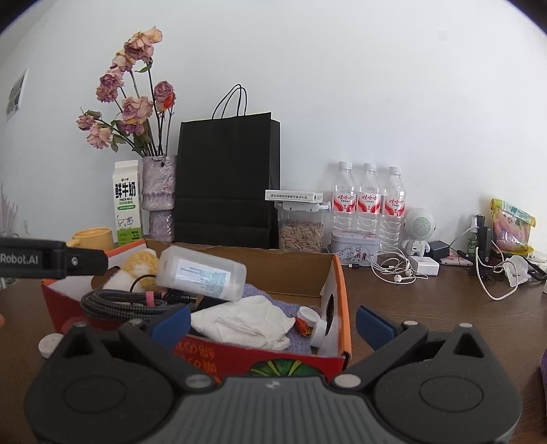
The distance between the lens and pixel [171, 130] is 680 mm.
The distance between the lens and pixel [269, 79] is 588 mm.
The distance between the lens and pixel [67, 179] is 836 mm.
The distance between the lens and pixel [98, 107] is 717 mm.
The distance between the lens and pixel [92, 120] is 549 mm.
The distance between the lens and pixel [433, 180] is 563 mm.
